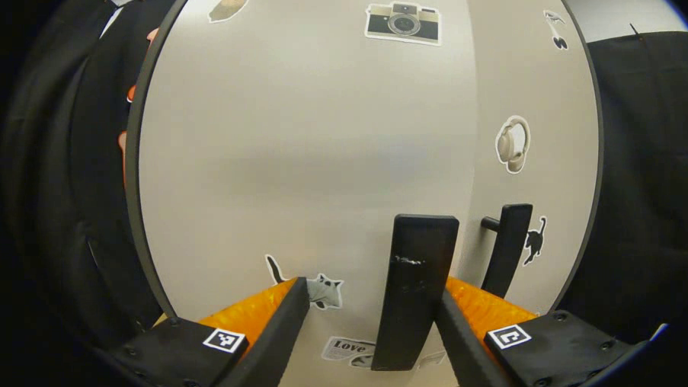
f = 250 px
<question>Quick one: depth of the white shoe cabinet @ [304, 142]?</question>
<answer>The depth is 14.3 centimetres.</answer>
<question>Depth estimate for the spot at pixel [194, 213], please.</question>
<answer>About 15.2 centimetres from the camera.</answer>
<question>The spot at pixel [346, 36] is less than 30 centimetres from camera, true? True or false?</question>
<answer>true</answer>
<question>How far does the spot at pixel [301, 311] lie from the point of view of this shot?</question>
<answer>Roughly 13.8 centimetres.</answer>
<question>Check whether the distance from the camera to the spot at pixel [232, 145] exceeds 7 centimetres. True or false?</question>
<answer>true</answer>
